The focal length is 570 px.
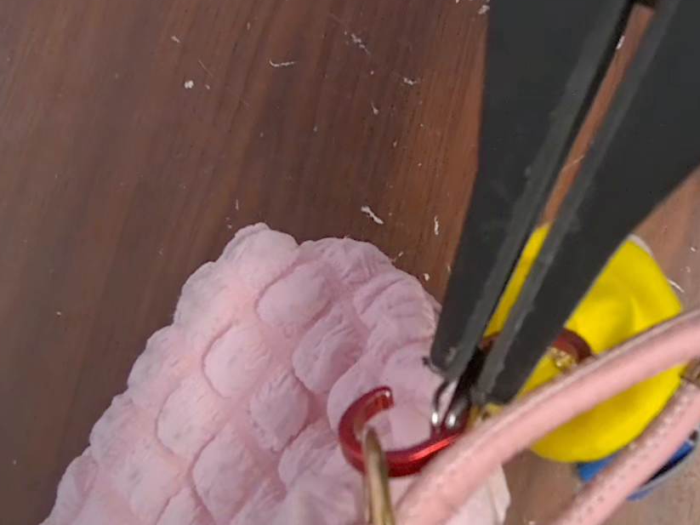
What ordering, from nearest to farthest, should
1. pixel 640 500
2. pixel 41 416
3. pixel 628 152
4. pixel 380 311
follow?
pixel 628 152, pixel 380 311, pixel 640 500, pixel 41 416

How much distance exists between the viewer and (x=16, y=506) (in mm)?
281

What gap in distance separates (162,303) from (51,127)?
12.1 cm

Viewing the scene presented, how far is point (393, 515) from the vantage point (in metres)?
0.10

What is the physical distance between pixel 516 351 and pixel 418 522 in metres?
0.03

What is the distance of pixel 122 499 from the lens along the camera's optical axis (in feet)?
0.64

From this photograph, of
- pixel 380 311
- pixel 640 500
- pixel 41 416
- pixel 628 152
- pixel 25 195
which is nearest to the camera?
pixel 628 152

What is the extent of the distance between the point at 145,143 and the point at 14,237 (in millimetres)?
85

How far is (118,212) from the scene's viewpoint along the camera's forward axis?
306 millimetres

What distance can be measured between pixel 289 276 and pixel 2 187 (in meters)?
0.23

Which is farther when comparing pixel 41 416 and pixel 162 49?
pixel 162 49

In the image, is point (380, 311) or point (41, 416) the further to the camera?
point (41, 416)

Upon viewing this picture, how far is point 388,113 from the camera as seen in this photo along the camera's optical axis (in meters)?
0.28

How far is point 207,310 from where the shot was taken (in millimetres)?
194

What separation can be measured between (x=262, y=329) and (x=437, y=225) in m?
0.11

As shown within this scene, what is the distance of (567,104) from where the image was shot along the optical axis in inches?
2.98

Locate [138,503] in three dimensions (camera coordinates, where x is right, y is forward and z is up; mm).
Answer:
(-69, 192, -74)

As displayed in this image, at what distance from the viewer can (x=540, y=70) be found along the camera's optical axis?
0.08 m

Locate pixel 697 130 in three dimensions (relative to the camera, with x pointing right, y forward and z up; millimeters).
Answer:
(44, 69, 15)

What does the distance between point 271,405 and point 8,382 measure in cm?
19.3

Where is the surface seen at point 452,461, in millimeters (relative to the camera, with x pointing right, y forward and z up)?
(18, 100, -33)

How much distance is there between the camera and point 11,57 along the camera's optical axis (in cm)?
34.4

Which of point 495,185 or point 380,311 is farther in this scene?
point 380,311
